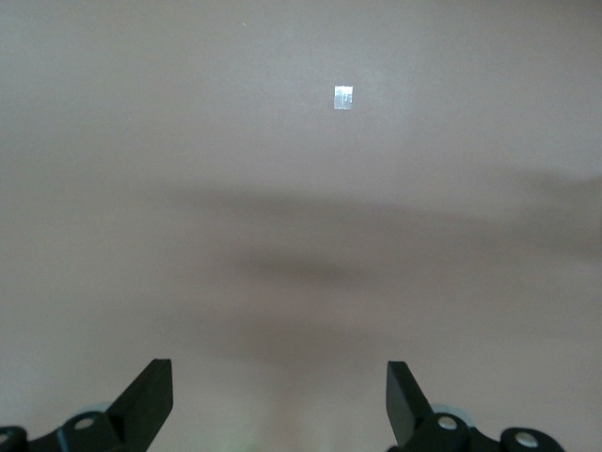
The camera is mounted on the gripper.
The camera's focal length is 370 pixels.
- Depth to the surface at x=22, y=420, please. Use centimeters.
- About 66.4 cm from the camera.
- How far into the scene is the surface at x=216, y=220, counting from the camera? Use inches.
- 21.8 in or so.
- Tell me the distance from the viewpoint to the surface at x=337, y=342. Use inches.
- Depth: 23.4 in.
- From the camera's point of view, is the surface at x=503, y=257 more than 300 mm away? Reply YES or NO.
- YES
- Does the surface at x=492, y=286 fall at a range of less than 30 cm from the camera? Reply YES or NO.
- NO
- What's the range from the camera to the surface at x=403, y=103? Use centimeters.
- Its depth is about 49.6 cm.
